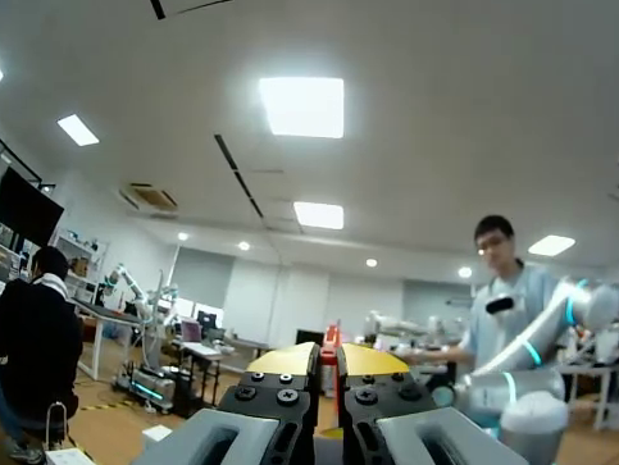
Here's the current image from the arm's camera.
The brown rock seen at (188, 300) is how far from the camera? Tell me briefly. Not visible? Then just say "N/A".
N/A

what depth is the point at (503, 49) at
Tell me briefly.
Close to 1.01 metres.

which one is more distant the white ceiling seen at (469, 53) or the point at (372, 197)
Tell me briefly. Not visible? Then just say "N/A".
The point at (372, 197) is the more distant one.

